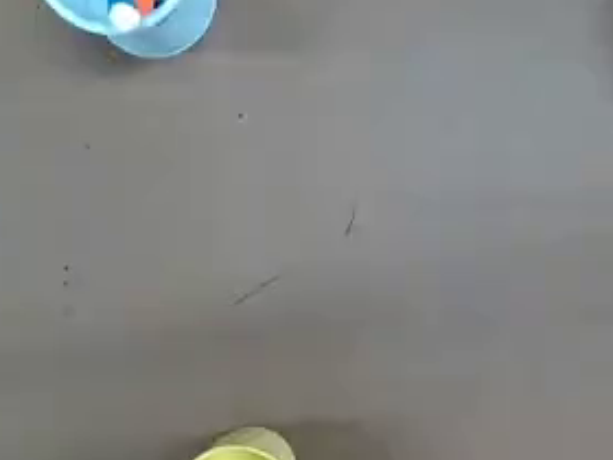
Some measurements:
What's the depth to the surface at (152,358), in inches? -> 22.8
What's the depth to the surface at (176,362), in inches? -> 22.8
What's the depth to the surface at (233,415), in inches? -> 22.7
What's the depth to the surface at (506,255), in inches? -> 21.9
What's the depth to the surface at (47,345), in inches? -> 23.0
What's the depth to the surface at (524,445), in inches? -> 22.1
